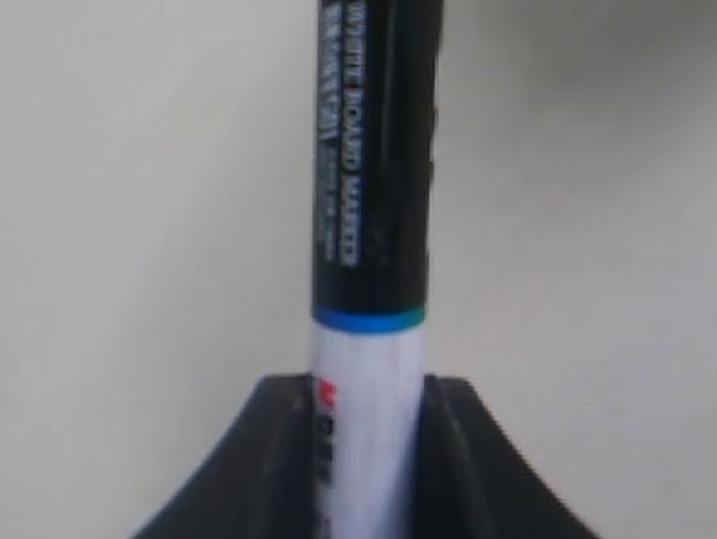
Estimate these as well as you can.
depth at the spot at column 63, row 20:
8 inches
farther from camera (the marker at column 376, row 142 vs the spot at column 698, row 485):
The spot at column 698, row 485
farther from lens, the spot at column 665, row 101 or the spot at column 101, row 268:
The spot at column 101, row 268
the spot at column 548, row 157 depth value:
5 inches
